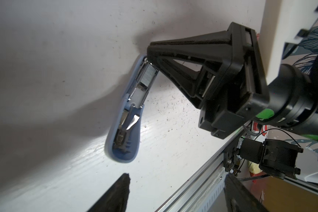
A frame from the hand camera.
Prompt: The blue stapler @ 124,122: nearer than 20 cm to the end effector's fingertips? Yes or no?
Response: Yes.

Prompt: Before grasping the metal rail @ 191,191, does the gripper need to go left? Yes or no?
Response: No.

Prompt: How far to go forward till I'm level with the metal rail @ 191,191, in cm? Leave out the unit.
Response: 9.8

